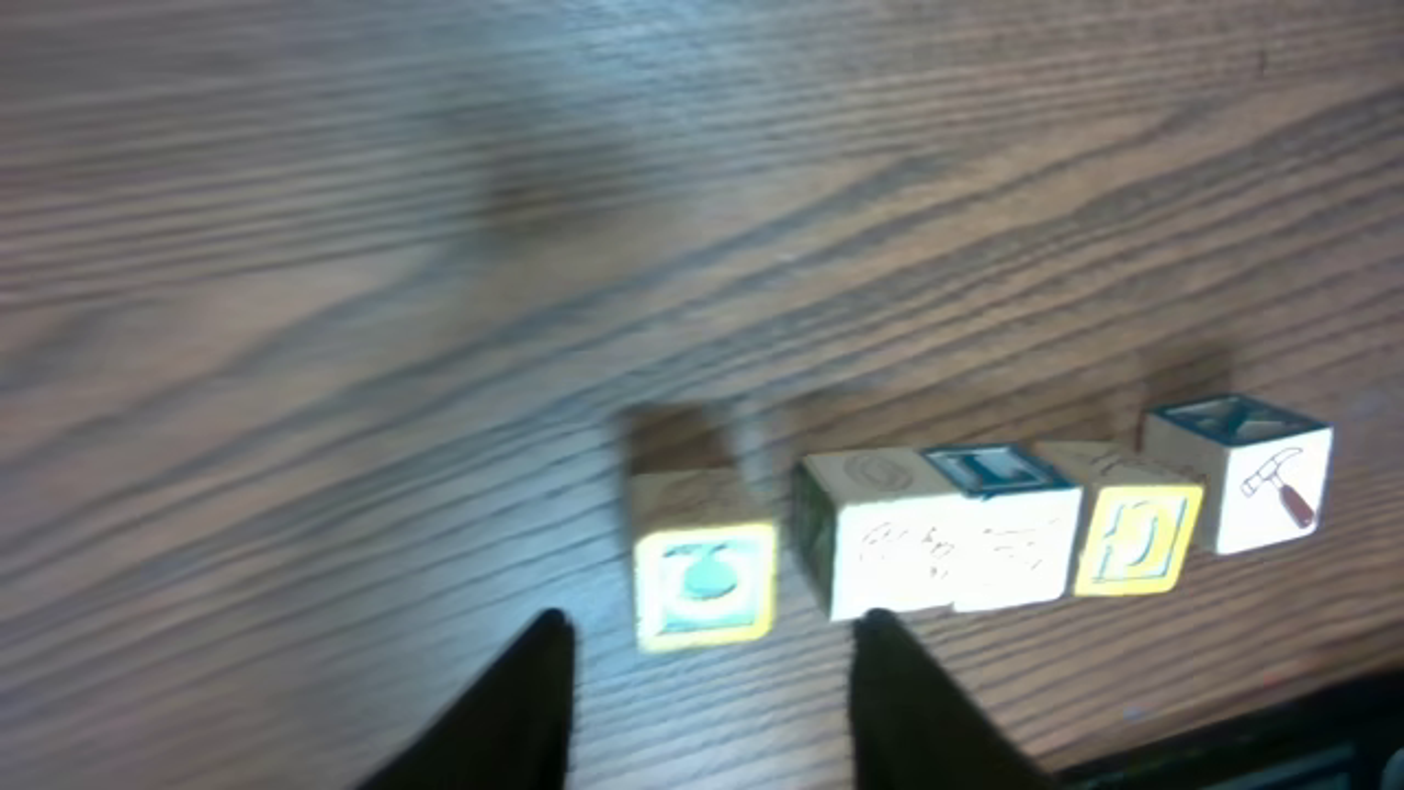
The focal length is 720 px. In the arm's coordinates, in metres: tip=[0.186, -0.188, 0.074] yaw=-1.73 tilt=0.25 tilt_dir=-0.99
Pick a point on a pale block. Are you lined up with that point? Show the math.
Pale block: pixel (1144, 501)
Spot straight below the gripper: (638, 438)
Offset right in the image ≈ 0.120 m
Offset up in the image ≈ -0.013 m
Image right, in the arm's axes = (cos(yaw), sin(yaw)) = (cos(-1.73), sin(-1.73)) = (-0.159, -0.987)
Image up, in the arm's axes = (-sin(yaw), cos(yaw)) = (0.987, -0.159)
Move = offset right × image right + offset up × image up = 0.120 × (-0.159, -0.987) + (-0.013) × (0.987, -0.159) = (-0.032, -0.116) m
Goal = tip + move = (0.186, -0.188) + (-0.032, -0.116) = (0.154, -0.304) m
Distance to move = √((-0.032)² + (-0.116)²) = 0.120 m
Lined up (within 0.02 m)? 0.120 ≥ 0.02, so no
